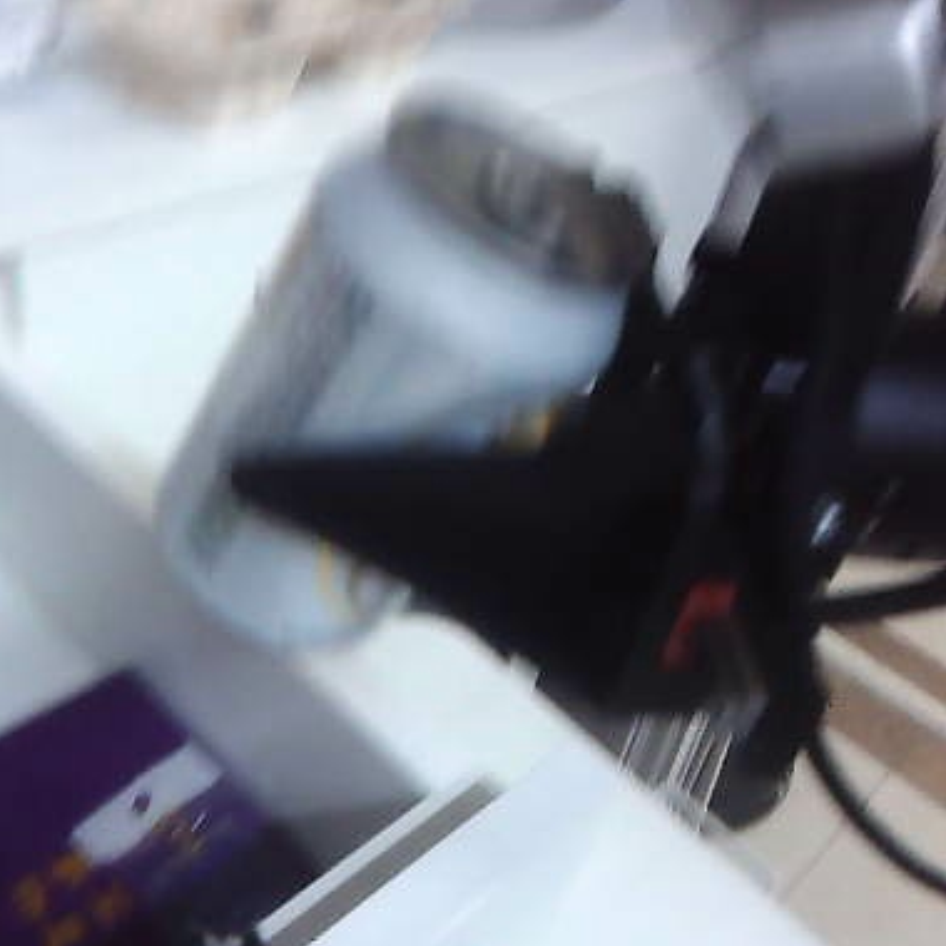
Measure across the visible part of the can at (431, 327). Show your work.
Actual size ~ 12.1 cm
Edges: (254, 637), (536, 145)
Apparent size = sqrt((536 - 254)**2 + (637 - 145)**2) = 567 px
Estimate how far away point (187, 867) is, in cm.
39.1
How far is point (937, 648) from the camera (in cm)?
178.2
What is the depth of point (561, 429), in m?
0.203
